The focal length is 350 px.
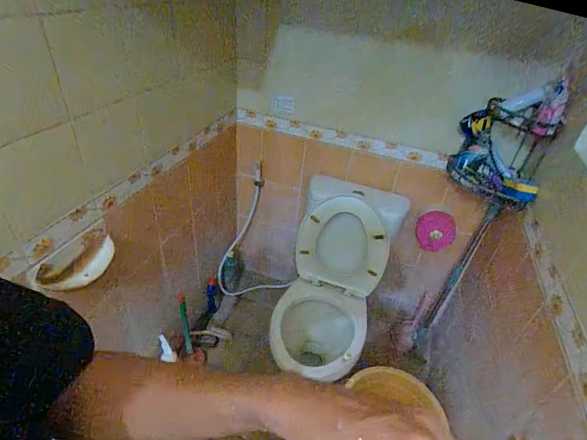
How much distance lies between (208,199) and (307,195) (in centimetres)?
43.5

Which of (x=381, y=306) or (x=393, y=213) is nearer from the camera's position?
(x=393, y=213)

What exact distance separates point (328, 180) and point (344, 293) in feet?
1.515

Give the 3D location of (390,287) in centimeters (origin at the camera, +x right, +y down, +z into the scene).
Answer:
(48.0, 33.8, 172.8)

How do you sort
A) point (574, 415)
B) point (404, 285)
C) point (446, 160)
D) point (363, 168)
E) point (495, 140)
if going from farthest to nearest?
point (404, 285), point (363, 168), point (446, 160), point (495, 140), point (574, 415)

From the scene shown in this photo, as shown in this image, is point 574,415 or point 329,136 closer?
point 574,415

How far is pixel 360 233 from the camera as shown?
1.318 meters

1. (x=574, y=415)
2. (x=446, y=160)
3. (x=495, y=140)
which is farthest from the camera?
(x=446, y=160)

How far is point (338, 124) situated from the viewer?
1.293 metres

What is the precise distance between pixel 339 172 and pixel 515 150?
25.41 inches

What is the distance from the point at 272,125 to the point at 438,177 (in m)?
0.700

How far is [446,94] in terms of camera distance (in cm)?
112.4

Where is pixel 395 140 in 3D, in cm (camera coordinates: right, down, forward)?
(38.7, -30.1, 131.1)

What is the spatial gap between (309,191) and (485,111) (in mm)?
668

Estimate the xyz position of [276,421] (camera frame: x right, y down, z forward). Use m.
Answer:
(-0.012, 0.139, 0.240)

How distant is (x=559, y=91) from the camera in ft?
3.158

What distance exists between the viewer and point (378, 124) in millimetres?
1267

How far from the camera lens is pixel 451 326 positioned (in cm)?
146.7

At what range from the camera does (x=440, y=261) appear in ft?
5.109

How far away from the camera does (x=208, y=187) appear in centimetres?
103.8

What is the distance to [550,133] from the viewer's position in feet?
3.397

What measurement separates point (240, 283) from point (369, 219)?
2.720 feet

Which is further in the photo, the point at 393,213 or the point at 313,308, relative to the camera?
the point at 313,308
